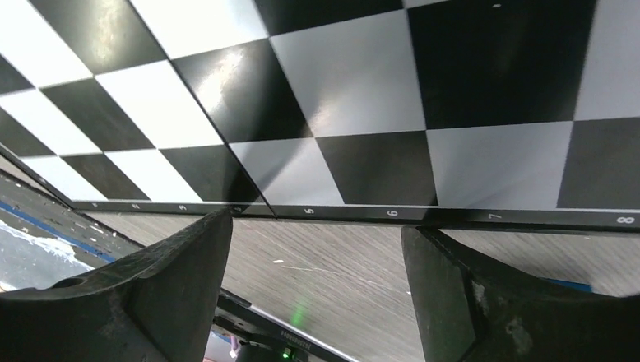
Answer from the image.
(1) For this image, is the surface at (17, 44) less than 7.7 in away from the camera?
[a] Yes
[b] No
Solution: [a]
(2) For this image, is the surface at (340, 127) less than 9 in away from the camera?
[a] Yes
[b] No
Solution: [a]
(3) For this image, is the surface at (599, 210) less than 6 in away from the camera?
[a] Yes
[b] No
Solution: [a]
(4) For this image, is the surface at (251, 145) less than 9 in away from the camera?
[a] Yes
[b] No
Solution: [a]
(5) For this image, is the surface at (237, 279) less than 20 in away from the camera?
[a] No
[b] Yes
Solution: [b]
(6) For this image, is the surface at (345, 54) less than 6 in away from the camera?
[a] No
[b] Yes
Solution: [b]
